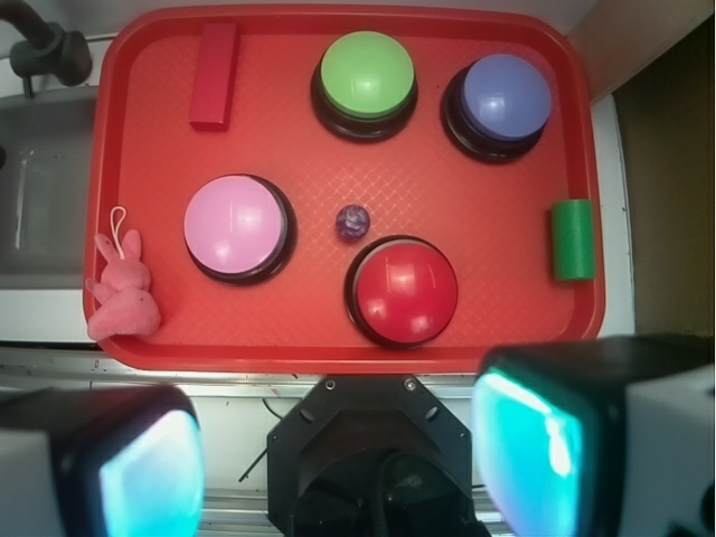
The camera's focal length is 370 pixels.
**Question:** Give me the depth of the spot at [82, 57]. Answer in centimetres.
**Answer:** 29.4 centimetres.

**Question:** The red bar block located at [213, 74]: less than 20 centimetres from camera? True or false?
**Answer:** False.

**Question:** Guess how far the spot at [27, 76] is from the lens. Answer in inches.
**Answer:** 11.4 inches.

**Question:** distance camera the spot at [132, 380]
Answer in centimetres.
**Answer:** 28.6 centimetres.

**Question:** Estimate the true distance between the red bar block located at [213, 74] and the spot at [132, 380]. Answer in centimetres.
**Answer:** 25.6 centimetres.

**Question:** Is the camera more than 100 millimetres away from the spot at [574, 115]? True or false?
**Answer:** True.

